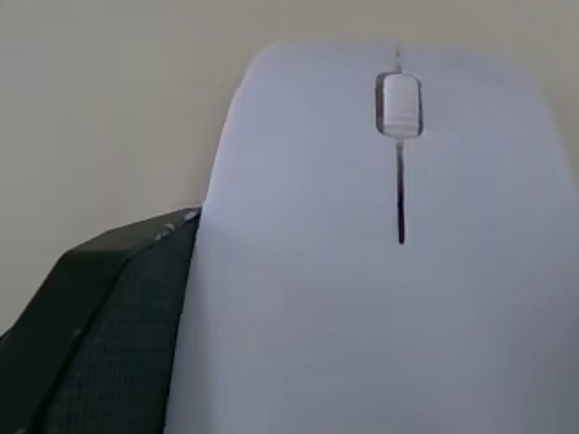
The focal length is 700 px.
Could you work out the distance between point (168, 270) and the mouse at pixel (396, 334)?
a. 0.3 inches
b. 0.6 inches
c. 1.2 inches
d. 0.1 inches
c
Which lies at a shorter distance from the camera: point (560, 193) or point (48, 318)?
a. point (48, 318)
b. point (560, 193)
a
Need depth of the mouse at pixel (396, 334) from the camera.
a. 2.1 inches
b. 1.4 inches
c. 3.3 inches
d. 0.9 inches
c
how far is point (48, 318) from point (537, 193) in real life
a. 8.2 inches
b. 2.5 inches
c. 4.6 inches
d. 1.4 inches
b
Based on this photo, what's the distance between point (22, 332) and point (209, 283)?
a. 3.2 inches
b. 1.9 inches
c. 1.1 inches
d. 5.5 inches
c
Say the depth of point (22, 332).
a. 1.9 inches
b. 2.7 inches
b
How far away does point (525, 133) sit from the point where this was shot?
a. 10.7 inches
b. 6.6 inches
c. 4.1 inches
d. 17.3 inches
c
